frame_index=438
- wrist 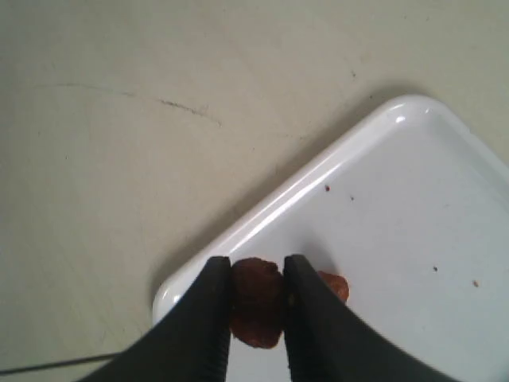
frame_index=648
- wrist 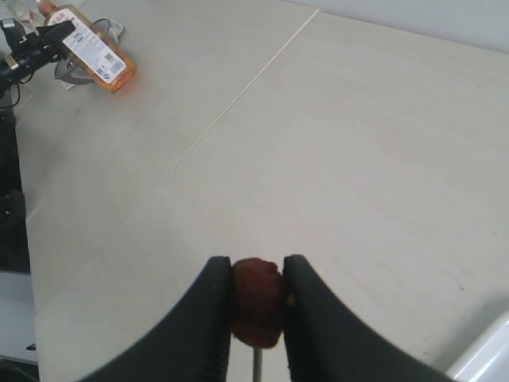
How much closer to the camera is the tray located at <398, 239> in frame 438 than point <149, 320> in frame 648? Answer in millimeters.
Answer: 244
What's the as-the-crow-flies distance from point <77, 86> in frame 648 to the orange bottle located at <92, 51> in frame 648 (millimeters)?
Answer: 315
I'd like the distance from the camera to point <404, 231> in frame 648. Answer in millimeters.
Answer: 380
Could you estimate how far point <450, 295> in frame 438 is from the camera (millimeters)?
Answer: 252
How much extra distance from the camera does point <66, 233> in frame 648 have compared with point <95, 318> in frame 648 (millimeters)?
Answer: 176
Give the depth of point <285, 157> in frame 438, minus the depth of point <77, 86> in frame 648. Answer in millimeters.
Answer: -870
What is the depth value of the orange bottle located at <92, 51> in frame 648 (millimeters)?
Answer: 900
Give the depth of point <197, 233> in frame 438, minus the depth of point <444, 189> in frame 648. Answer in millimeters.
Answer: -66
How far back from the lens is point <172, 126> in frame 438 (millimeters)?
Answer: 339
